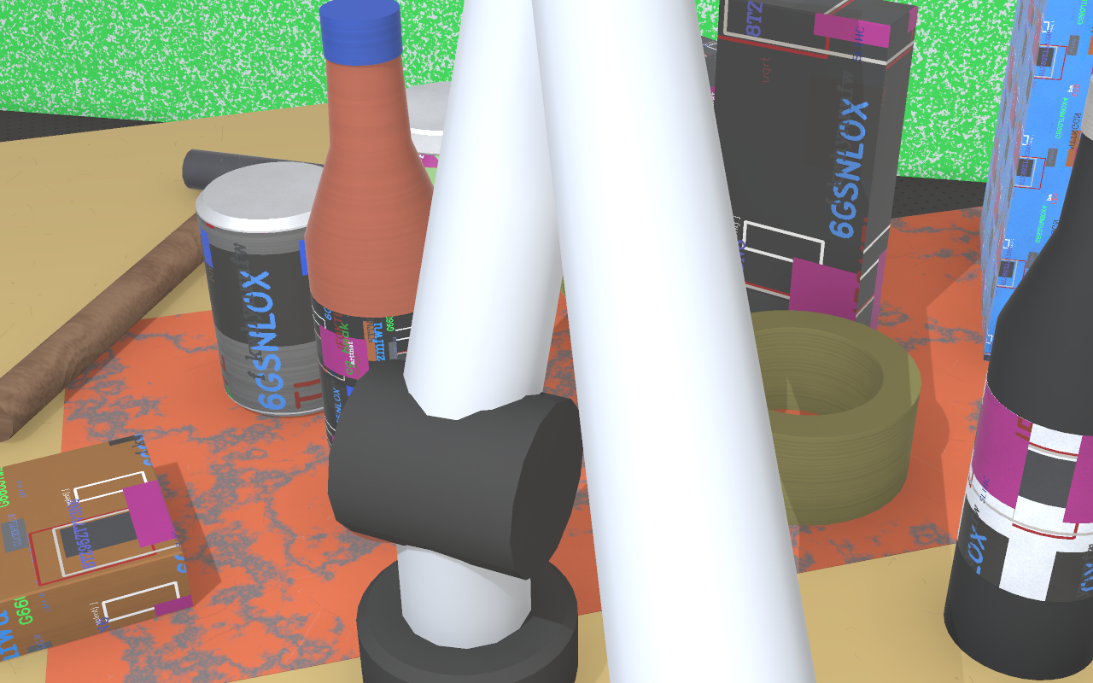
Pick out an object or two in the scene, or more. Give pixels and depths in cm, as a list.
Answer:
- can (262, 285): 64.9 cm
- box (813, 146): 66.7 cm

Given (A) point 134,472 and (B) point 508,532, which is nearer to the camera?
(B) point 508,532

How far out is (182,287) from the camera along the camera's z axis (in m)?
0.810

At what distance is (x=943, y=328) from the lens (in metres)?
0.759

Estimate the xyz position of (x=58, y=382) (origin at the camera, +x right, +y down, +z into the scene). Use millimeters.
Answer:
(-247, 21, 697)

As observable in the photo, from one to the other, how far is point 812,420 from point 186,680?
0.281m

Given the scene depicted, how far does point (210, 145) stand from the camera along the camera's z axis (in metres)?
0.992

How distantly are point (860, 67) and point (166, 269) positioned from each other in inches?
15.81

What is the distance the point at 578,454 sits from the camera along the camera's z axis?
0.499 metres

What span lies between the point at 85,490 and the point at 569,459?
231 millimetres

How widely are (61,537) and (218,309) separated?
0.148 m

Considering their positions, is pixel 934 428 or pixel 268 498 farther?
pixel 934 428

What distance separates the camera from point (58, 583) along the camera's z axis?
54.1 cm

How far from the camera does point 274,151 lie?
981mm

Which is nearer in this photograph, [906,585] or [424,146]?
[906,585]

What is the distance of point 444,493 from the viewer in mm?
456

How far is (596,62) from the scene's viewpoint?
0.383 metres

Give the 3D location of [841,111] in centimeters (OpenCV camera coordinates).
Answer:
(13.9, -10.9, 65.0)
